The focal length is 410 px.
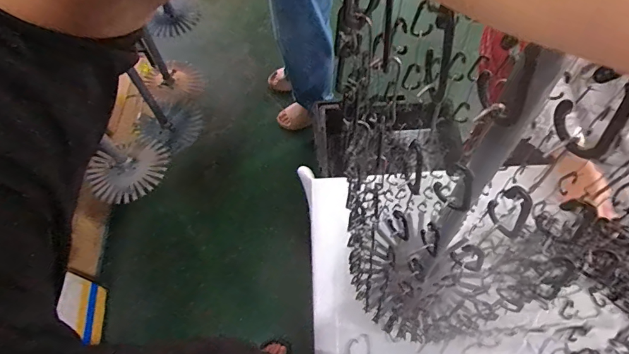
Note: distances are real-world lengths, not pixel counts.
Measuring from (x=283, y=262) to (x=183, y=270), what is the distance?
1.275 ft

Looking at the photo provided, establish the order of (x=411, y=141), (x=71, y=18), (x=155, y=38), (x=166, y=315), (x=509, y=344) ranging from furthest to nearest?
(x=166, y=315)
(x=155, y=38)
(x=509, y=344)
(x=411, y=141)
(x=71, y=18)

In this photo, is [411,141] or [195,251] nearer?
[411,141]

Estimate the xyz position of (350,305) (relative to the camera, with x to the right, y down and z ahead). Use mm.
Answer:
(66, 237, 763)

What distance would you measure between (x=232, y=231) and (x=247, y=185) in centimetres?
19.5

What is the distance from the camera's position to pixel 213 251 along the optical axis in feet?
5.344

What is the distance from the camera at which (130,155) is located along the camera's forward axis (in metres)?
1.086

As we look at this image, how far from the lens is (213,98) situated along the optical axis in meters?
1.790

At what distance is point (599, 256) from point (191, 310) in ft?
4.373

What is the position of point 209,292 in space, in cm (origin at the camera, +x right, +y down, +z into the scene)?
(-40.8, 44.8, 159.8)

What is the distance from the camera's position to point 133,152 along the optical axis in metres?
1.105

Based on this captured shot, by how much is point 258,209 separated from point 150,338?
0.629m

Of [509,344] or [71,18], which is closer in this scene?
[71,18]

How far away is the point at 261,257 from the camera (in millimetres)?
1648

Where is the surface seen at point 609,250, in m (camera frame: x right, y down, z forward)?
(0.562, 0.140, 0.784)

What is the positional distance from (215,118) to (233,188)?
31.5 cm

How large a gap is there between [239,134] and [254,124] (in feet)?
0.259

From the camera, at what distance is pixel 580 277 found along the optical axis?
76.4 centimetres

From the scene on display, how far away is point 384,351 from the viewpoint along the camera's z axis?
0.726 metres

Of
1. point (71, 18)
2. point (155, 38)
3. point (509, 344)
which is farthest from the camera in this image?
point (155, 38)

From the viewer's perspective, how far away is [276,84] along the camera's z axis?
1779mm

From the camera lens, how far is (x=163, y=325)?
155.4cm

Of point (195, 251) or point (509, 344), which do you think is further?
point (195, 251)
